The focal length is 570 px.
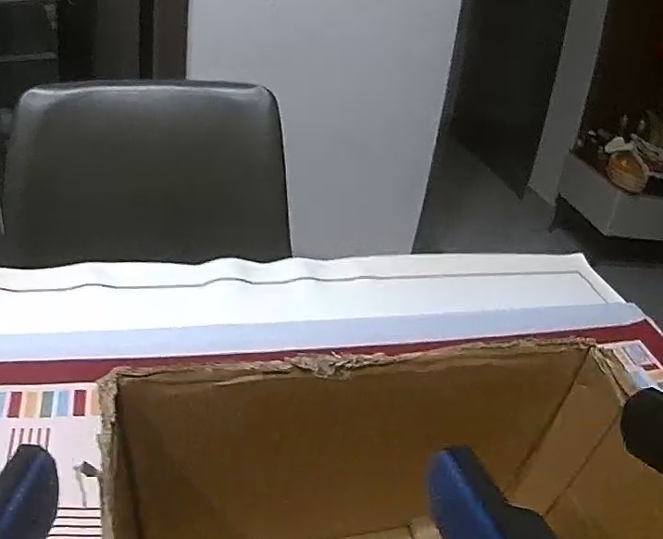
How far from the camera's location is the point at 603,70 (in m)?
2.167

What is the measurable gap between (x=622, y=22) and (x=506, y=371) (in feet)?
7.952

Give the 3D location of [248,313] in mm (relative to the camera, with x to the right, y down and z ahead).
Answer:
(-72, 38, 491)

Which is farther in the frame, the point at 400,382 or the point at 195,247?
the point at 195,247

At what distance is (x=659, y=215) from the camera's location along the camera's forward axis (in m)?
2.119

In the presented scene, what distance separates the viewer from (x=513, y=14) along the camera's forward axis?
109.58 inches

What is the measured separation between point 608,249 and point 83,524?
247.3cm

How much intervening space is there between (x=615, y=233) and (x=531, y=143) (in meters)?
0.770

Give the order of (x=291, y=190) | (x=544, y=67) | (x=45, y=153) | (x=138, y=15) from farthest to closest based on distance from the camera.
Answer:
(x=544, y=67), (x=291, y=190), (x=138, y=15), (x=45, y=153)

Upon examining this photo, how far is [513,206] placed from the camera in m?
2.697

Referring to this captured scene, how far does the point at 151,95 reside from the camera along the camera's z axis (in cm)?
70.2

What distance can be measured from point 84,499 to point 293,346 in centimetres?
21.1

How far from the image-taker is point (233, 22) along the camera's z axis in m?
1.080

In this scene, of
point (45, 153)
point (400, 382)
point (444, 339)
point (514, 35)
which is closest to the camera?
point (400, 382)

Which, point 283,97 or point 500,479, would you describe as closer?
point 500,479

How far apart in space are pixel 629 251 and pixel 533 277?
207.2 centimetres

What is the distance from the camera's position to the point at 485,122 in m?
3.160

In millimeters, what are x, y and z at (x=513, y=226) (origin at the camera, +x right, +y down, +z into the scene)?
(832, -199, 2503)

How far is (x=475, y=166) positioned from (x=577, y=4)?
1.127 m

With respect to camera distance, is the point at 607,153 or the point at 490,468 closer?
the point at 490,468

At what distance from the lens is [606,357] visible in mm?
257

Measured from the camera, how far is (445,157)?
3.114 meters

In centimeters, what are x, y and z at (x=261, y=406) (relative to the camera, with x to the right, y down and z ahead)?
(-2.7, 5.5, 22.2)
